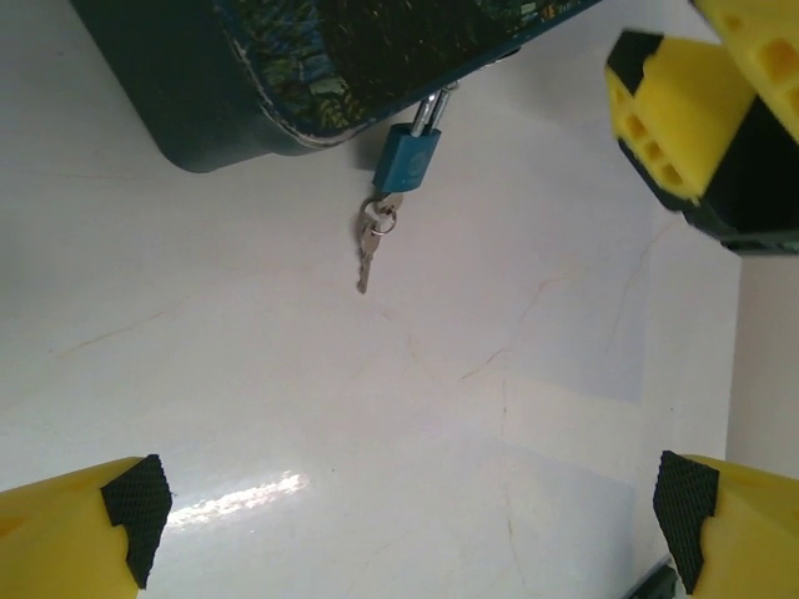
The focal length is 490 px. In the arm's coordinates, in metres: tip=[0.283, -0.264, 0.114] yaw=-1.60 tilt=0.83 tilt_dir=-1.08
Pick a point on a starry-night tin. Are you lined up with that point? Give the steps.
Starry-night tin: at (312, 63)
Where the gripper would land if it went straight down: (208, 390)
Offset right in the picture ≈ -0.006 m, after correcting for the viewing angle (in raw pixels, the point is right of the landing spot)
Offset up in the picture ≈ 0.083 m
Picture right, in the arm's axes = (cos(yaw), sin(yaw)) = (cos(-1.60), sin(-1.60)) = (-0.029, -1.000)
Picture up, in the arm's axes = (-sin(yaw), cos(yaw)) = (1.000, -0.029)
Move = offset right * picture right + offset up * picture up = -0.006 * (-0.029, -1.000) + 0.083 * (1.000, -0.029) = (0.083, 0.004) m
Target = tip + move = (0.283, -0.264) + (0.083, 0.004) = (0.366, -0.260) m
Distance to move = sqrt(0.083^2 + 0.004^2) = 0.083 m
Lined up (within 0.02 m)? 0.083 >= 0.02, so no
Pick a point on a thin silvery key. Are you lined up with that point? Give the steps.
Thin silvery key: at (371, 243)
Where the gripper would land if it went straight down: (208, 390)
Offset right in the picture ≈ 0.067 m
Offset up in the picture ≈ 0.050 m
Picture right, in the arm's axes = (cos(yaw), sin(yaw)) = (cos(-1.60), sin(-1.60)) = (-0.029, -1.000)
Picture up, in the arm's axes = (-sin(yaw), cos(yaw)) = (1.000, -0.029)
Move = offset right * picture right + offset up * picture up = 0.067 * (-0.029, -1.000) + 0.050 * (1.000, -0.029) = (0.048, -0.068) m
Target = tip + move = (0.283, -0.264) + (0.048, -0.068) = (0.331, -0.332) m
Distance to move = sqrt(0.048^2 + (-0.068)^2) = 0.083 m
Lined up (within 0.02 m)? 0.083 >= 0.02, so no
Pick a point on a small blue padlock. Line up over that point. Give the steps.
Small blue padlock: at (406, 156)
Where the gripper would land if it went straight down: (208, 390)
Offset right in the picture ≈ 0.068 m
Offset up in the picture ≈ 0.082 m
Picture right, in the arm's axes = (cos(yaw), sin(yaw)) = (cos(-1.60), sin(-1.60)) = (-0.029, -1.000)
Picture up, in the arm's axes = (-sin(yaw), cos(yaw)) = (1.000, -0.029)
Move = offset right * picture right + offset up * picture up = 0.068 * (-0.029, -1.000) + 0.082 * (1.000, -0.029) = (0.080, -0.070) m
Target = tip + move = (0.283, -0.264) + (0.080, -0.070) = (0.363, -0.334) m
Distance to move = sqrt(0.080^2 + (-0.070)^2) = 0.106 m
Already lined up (within 0.02 m)? 0.106 >= 0.02, so no
